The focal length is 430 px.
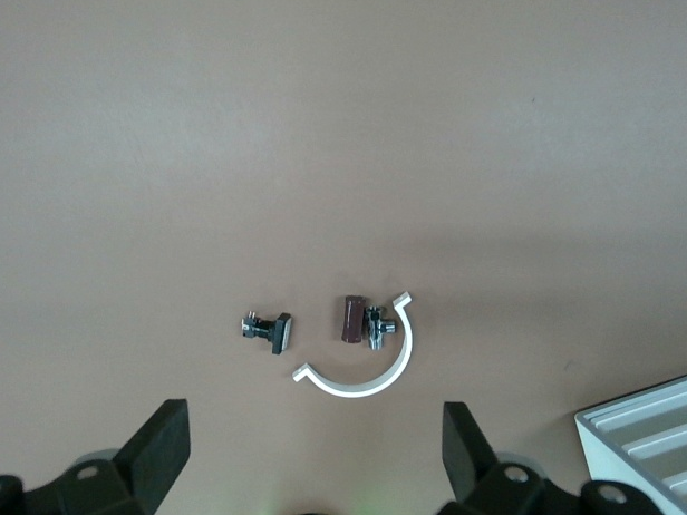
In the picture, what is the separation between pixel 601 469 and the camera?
0.61 m

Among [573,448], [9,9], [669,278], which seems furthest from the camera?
[573,448]

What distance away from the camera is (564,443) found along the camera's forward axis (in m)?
0.66

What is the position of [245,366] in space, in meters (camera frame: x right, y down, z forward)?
(-0.139, 0.155, 0.614)

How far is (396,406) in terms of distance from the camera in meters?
0.64

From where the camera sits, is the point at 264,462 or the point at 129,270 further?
the point at 264,462

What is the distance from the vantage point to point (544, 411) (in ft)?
2.14

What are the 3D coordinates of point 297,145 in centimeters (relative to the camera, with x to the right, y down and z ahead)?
(-6.0, -14.5, 56.1)

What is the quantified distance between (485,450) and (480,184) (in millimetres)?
510

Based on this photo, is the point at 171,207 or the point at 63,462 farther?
the point at 63,462

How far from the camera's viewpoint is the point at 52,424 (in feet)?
2.02

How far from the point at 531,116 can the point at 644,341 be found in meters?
0.38

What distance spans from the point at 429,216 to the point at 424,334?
0.555 ft

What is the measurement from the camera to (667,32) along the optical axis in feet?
1.83

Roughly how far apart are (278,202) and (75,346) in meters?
0.35

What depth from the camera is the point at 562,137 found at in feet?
1.89

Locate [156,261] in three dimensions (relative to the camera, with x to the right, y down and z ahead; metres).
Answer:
(-0.252, 0.005, 0.580)

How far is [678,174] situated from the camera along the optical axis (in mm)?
594

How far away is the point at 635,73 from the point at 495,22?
0.652ft

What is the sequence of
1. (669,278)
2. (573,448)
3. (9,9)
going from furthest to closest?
(573,448), (669,278), (9,9)

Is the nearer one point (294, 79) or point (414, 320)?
point (294, 79)

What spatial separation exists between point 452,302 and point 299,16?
1.393 ft

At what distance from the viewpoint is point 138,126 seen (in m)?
0.55
